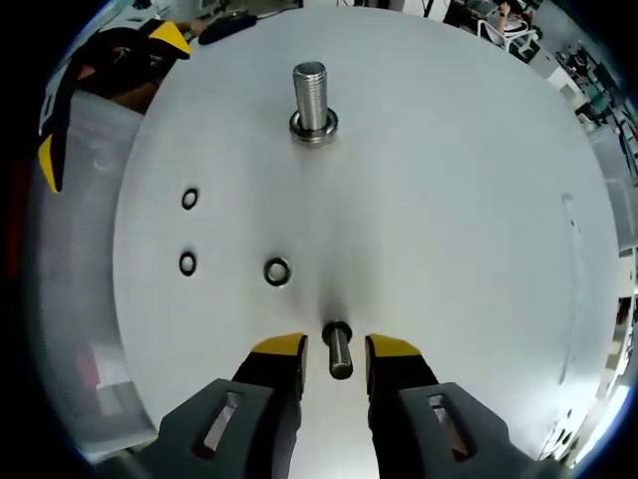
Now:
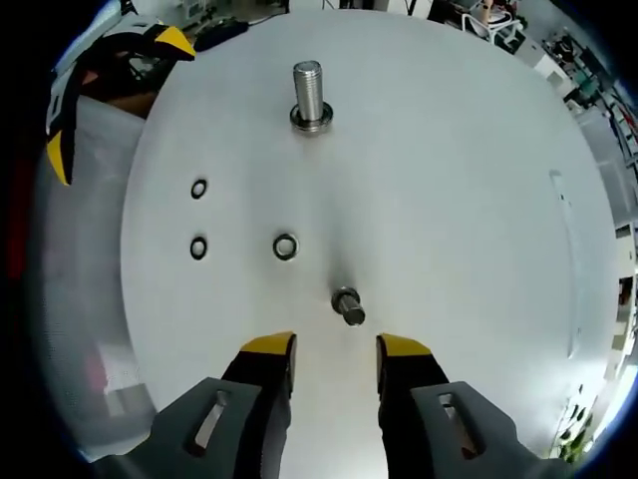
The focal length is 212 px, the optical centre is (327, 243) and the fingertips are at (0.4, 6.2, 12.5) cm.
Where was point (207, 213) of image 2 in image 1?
[198, 225]
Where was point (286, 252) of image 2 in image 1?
[277, 277]
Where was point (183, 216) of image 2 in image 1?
[173, 227]
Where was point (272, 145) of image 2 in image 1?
[270, 155]
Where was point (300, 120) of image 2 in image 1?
[301, 129]
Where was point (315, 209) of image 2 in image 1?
[312, 229]
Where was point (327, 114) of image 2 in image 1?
[331, 122]
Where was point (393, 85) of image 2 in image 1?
[405, 91]
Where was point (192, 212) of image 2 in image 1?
[183, 223]
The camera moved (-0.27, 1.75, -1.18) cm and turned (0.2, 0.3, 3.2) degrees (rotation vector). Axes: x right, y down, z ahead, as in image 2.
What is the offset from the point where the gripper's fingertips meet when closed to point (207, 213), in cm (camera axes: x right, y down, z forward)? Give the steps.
Same point in image 1: (198, 225)
Lens distortion: too large to triangulate
Depth ≈ 15.3 cm
Right of the camera ≈ -9.9 cm
Down from the camera ≈ -2.5 cm
Offset = (right, down, depth) - fingertips = (-9.9, -2.5, 15.3) - (0.4, 6.2, 12.5) = (-10.3, -8.7, 2.8) cm
Would the fingertips close on that exact spot? no
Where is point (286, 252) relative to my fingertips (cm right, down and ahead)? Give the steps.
Same point in image 1: (277, 277)
Lens distortion: small
Without the rotation = (277, 277) rotated by (-0.2, -0.3, -3.2) degrees = (278, 281)
Shift in y = 281 - 252 = 29 px
Pixels from centre = 281 - 243 = 38 px
Depth = (focal length * move down - pixels from centre * move ahead) / shift = (212 * 1.75 - 38 * (-1.18)) / 29 = (371 - (-44.84)) / 29 = 415.84 / 29 = 14.3 cm
Right of the camera = (x - centre x) * depth / focal length = (286 - 327) * 14.3 / 212 = -2.8 cm
Down from the camera = (y - centre y) * depth / focal length = (252 - 243) * 14.3 / 212 = 0.6 cm
Offset = (right, down, depth) - fingertips = (-2.8, 0.6, 14.3) - (0.4, 6.2, 12.5) = (-3.2, -5.6, 1.8) cm
Would the fingertips close on that exact spot? no
